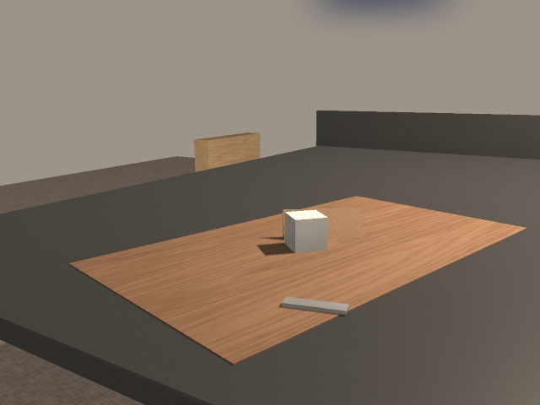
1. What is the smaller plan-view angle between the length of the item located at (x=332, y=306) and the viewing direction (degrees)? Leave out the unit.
72
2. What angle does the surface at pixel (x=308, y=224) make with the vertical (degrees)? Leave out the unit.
0
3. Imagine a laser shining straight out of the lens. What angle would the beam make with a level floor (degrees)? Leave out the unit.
13
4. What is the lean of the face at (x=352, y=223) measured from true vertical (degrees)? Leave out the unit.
24
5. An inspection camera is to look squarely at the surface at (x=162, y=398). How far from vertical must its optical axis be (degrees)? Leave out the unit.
90
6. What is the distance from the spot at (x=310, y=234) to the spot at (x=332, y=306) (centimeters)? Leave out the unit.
21.1
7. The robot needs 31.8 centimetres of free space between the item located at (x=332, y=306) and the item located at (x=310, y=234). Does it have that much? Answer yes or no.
No
